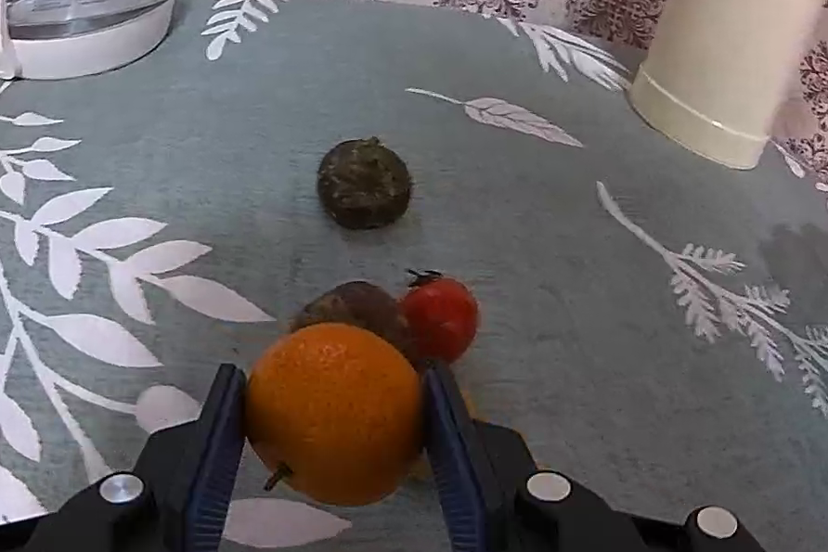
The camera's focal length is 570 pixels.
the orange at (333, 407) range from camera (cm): 10.5
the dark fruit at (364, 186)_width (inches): 1.6
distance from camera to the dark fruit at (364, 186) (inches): 9.3
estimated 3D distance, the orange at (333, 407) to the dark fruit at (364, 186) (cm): 14.3
